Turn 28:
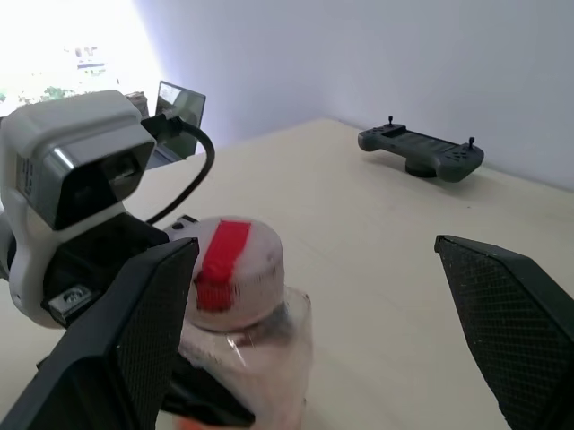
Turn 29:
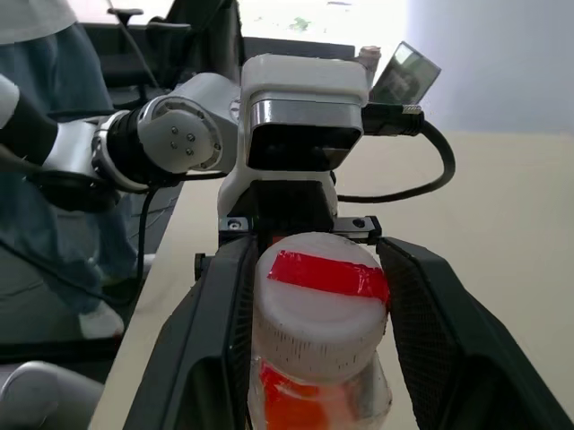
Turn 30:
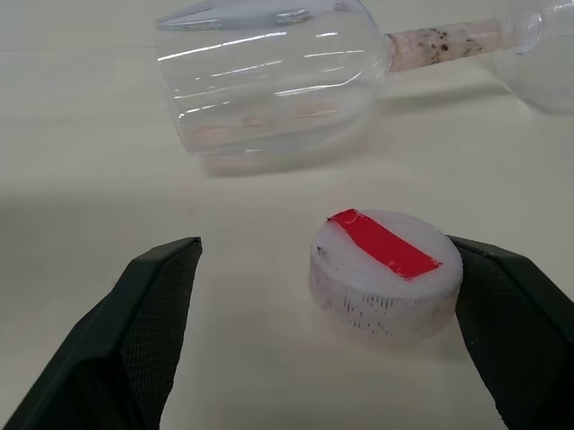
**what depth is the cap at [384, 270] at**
8.2 cm, roughly.

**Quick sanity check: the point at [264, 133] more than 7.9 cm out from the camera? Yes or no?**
yes

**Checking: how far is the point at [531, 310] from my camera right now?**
Approximately 6.4 cm.

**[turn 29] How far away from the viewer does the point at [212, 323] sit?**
6.3 cm, roughly.

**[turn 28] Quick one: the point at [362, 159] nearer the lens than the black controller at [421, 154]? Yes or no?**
no

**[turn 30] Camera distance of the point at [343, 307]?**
The depth is 8.5 cm.

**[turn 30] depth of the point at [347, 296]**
8.3 cm or so.

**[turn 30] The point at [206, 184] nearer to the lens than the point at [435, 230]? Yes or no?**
no

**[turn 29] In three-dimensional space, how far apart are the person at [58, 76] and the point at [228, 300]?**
98.8 cm

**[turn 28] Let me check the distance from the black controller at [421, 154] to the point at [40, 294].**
Somewhere around 53.9 cm.

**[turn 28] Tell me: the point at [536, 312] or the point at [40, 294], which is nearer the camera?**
The closer one is the point at [536, 312].

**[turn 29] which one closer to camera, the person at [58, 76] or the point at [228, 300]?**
the point at [228, 300]

